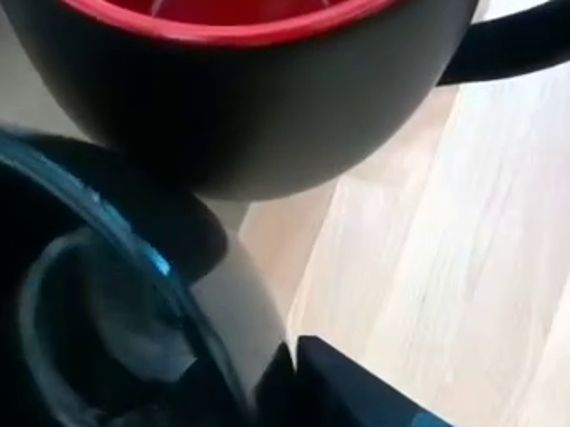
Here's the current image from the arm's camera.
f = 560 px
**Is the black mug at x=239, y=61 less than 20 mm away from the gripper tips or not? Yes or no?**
No.

